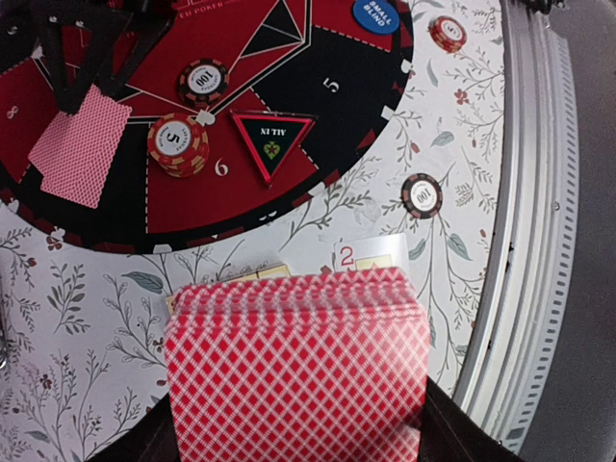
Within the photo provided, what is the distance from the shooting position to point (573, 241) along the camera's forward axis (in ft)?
0.987

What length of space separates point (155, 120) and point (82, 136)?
6.7 cm

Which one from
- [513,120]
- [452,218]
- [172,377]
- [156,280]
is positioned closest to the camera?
[172,377]

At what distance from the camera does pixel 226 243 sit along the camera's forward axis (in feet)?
0.791

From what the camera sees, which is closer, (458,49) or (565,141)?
(458,49)

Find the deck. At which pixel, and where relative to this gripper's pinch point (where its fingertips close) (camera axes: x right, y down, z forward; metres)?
(299, 375), offset (-0.002, -0.019, -0.026)

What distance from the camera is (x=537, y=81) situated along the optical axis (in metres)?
0.308

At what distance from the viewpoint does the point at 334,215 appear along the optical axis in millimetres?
256

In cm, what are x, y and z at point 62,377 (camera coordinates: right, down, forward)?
(-21.0, 13.1, 20.9)

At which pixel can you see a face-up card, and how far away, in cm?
(370, 253), 25.9 cm

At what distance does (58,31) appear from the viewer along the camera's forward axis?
0.446 feet

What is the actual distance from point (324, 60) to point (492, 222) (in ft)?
0.711

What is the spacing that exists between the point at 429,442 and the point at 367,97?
0.259 m

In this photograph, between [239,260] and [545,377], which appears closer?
[239,260]

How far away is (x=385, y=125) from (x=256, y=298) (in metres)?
0.231

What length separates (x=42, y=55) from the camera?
8.54 inches

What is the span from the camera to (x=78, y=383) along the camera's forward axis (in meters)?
0.212

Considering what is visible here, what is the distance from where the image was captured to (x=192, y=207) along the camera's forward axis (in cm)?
23.6

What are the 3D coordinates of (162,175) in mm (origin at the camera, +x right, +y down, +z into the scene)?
(-110, -39, 233)
